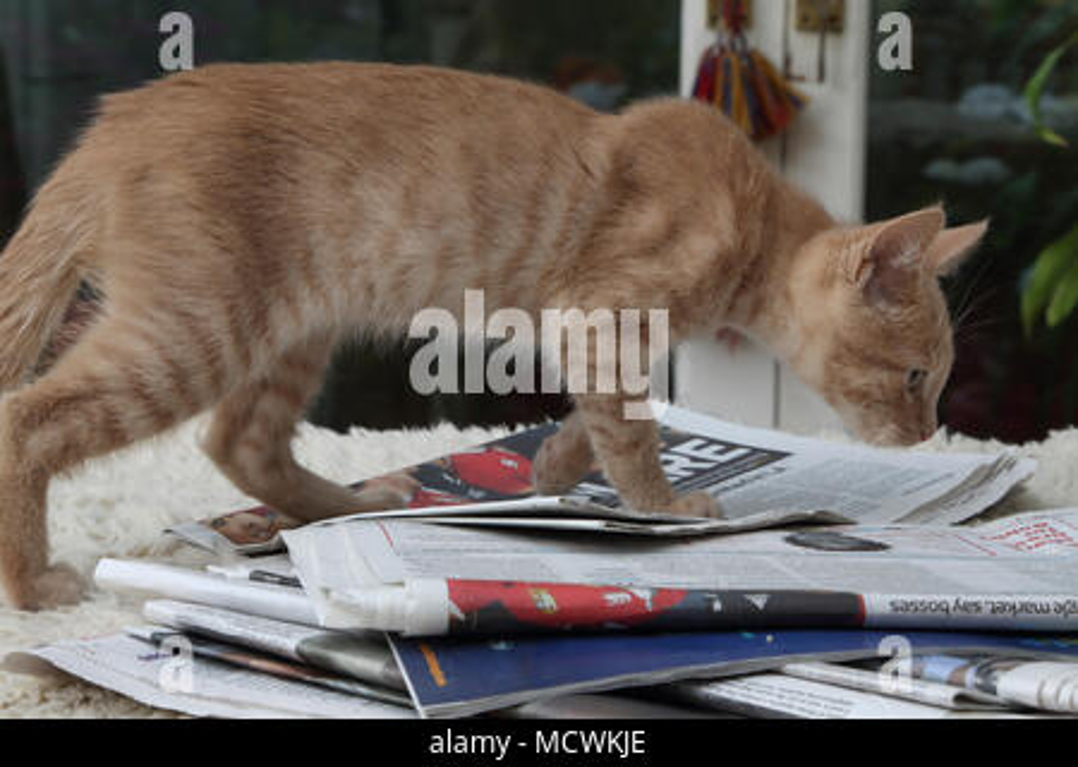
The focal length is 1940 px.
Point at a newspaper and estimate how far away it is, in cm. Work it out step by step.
Pixel: (688, 466)
Edges: (171, 530), (1033, 466)
Size in pixels = sqrt((1033 - 171)^2 + (530 - 466)^2) = 864 px
Actual size ≈ 34.0 cm
Distance from the camera = focal length * actual size / size in pixels = 1940 * 34.0 / 864 = 76.3 cm
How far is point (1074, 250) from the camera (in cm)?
95.9
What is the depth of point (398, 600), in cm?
52.7
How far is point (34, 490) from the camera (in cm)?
65.9
